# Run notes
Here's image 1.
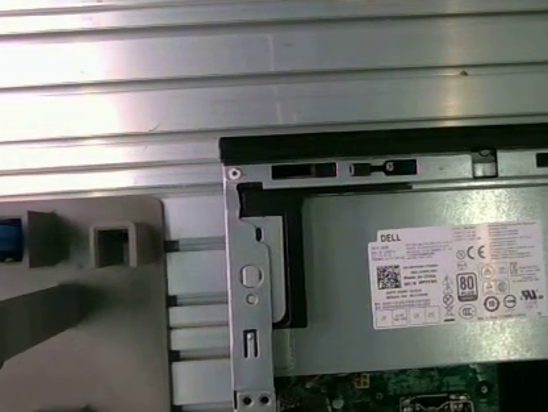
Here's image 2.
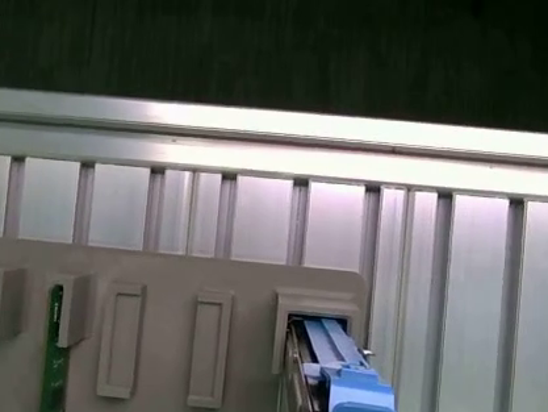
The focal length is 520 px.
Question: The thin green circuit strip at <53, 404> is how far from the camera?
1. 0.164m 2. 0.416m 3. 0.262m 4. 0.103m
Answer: 3

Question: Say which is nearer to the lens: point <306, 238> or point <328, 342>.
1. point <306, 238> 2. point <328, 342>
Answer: 2

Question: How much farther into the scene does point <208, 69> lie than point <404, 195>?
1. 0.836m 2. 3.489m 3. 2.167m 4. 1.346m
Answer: 1

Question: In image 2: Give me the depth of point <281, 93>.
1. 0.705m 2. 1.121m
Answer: 2

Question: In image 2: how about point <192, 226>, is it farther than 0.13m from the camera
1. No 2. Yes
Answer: 2

